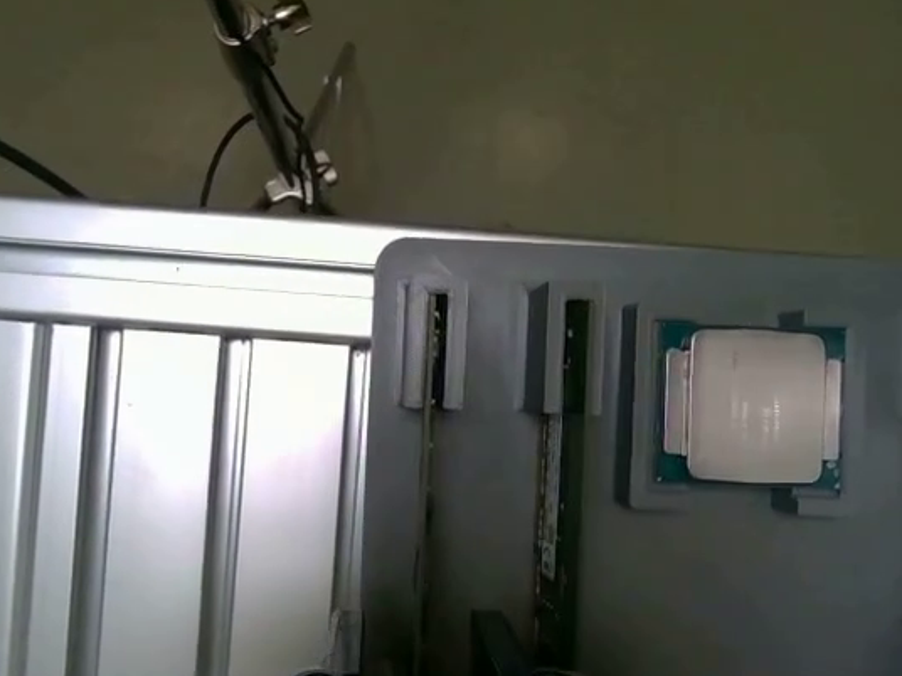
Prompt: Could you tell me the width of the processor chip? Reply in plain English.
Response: The breadth of the processor chip is about 5.1 cm.

